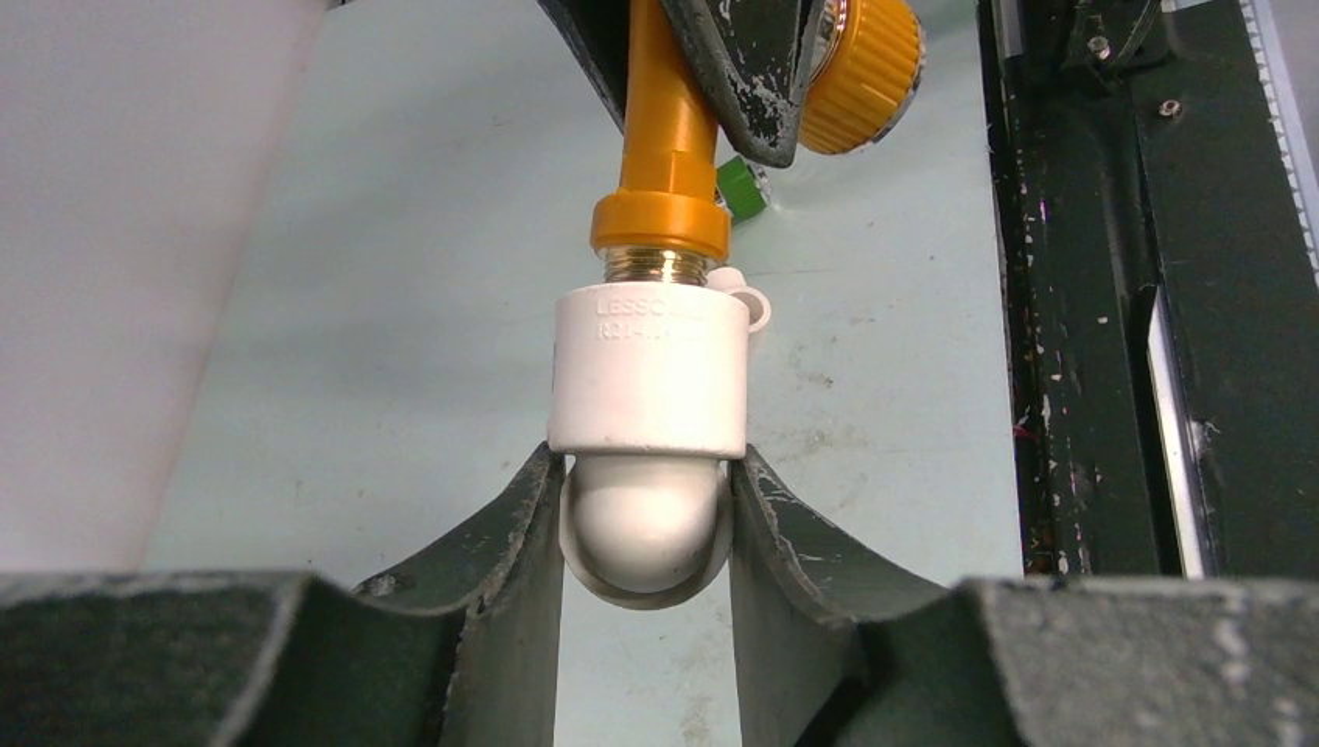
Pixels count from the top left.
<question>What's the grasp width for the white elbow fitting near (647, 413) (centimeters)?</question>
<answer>3.4 cm</answer>
